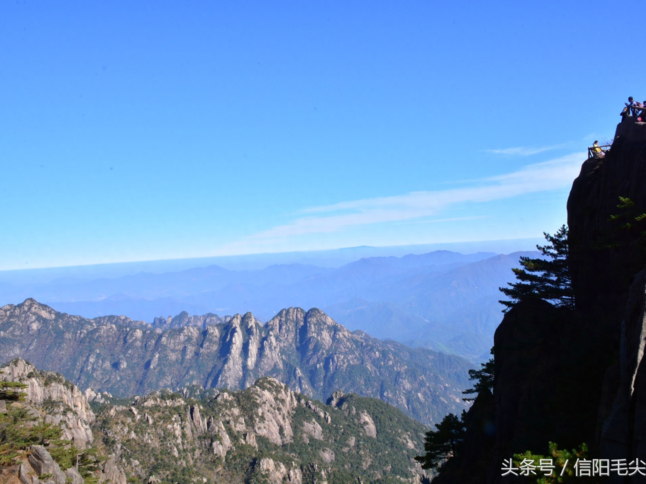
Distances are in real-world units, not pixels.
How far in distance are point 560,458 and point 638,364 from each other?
4399 millimetres

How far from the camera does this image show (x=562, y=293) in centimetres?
2854

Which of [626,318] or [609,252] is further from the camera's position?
[609,252]

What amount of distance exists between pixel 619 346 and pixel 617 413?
373 cm

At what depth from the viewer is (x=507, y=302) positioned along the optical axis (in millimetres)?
33585

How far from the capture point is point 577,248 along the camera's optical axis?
27.1 m

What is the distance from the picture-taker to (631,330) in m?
14.3

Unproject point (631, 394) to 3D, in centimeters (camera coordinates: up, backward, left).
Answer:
(-516, -1345, -1043)

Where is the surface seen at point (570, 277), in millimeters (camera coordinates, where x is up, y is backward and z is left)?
(-2590, -29039, -18022)

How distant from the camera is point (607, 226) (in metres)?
23.8

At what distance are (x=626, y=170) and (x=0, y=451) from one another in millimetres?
40597

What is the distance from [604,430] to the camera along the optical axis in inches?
552

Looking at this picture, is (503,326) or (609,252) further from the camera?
(503,326)

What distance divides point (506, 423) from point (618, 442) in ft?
43.0

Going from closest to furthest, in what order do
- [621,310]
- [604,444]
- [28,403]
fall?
1. [604,444]
2. [621,310]
3. [28,403]

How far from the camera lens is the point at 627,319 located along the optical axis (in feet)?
47.7

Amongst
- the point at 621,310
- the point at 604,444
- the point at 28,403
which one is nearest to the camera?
the point at 604,444

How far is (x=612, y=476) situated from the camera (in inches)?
527

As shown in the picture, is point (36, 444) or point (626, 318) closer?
point (626, 318)

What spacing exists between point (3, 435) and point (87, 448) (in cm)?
2014

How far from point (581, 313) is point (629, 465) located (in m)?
15.4

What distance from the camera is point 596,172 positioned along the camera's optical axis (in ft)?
91.3

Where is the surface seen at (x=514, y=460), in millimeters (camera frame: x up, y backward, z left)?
(-8883, -16289, -7812)
